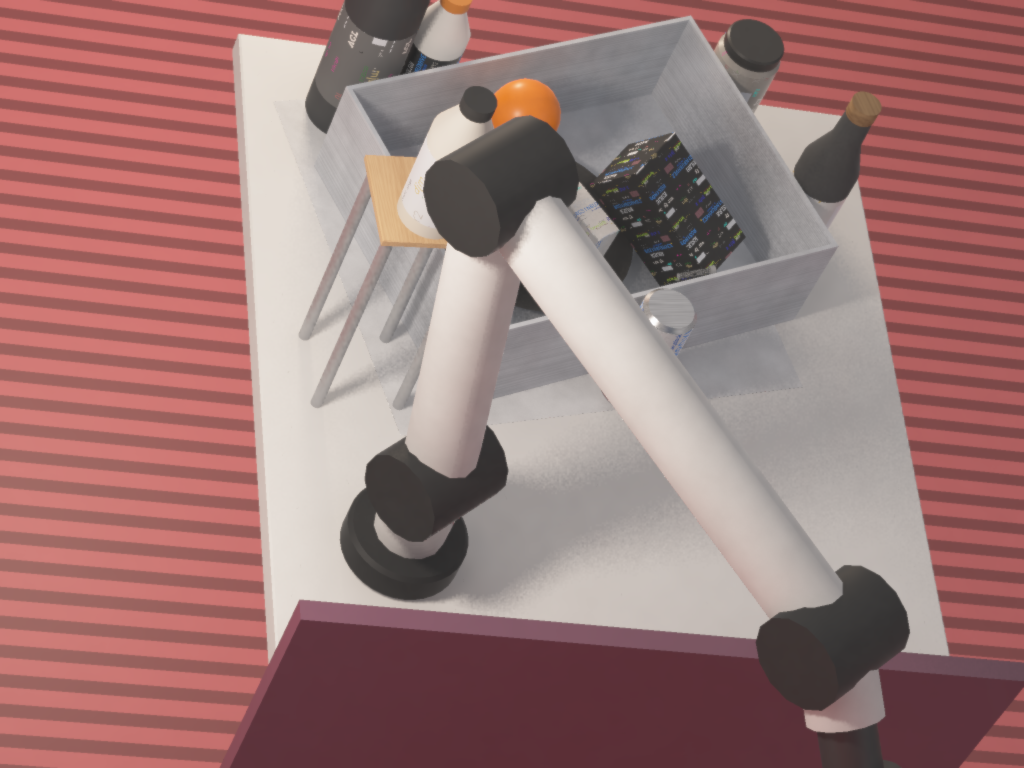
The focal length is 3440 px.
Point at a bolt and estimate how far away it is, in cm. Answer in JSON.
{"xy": [697, 272], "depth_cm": 331.7}
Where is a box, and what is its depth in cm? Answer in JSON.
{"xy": [667, 209], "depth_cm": 330.5}
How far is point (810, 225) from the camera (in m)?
3.350
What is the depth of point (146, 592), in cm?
398.2
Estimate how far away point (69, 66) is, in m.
4.417
